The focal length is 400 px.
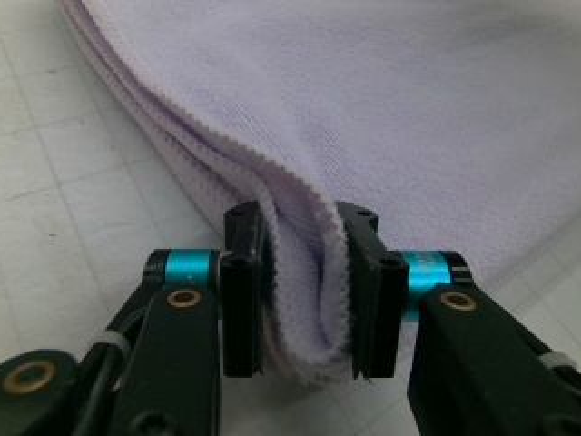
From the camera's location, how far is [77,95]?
0.418 ft

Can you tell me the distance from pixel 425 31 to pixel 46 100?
0.600 feet

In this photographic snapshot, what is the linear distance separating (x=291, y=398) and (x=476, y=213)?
92 mm

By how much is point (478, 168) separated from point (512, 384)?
0.127 metres

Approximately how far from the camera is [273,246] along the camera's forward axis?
9.0 centimetres

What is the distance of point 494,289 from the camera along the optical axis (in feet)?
0.393

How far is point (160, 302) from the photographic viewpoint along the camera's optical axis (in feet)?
0.216

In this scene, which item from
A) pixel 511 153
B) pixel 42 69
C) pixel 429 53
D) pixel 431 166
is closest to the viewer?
pixel 42 69

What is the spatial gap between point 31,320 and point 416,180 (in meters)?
0.126

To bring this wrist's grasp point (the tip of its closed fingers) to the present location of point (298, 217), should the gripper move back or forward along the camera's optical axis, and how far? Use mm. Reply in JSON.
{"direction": "back", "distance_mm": 18}

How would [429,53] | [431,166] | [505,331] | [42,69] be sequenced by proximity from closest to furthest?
[505,331] → [42,69] → [431,166] → [429,53]

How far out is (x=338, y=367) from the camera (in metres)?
0.086

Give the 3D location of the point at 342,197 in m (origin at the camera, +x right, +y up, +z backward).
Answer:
(0.015, 0.006, -0.122)

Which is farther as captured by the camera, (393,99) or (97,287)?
(393,99)

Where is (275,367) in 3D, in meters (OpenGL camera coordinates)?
(-0.004, -0.033, -0.086)

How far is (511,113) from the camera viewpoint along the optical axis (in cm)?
19.7

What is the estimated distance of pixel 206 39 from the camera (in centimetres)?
15.2

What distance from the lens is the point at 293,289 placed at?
3.51 inches

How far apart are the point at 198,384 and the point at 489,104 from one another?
0.195 meters

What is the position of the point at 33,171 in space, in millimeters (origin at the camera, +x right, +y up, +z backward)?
(-75, 13, -109)

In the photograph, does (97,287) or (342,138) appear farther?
(342,138)

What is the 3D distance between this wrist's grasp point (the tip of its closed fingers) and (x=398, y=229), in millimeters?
34

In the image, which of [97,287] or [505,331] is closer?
[505,331]

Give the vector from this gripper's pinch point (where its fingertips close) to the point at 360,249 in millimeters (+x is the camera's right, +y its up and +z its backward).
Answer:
(13, 1, 33)

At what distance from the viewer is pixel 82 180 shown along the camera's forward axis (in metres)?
0.112

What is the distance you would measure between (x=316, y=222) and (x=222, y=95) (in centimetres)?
6.1

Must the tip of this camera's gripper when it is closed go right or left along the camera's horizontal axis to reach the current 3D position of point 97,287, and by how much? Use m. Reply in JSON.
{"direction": "left", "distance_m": 0.050}
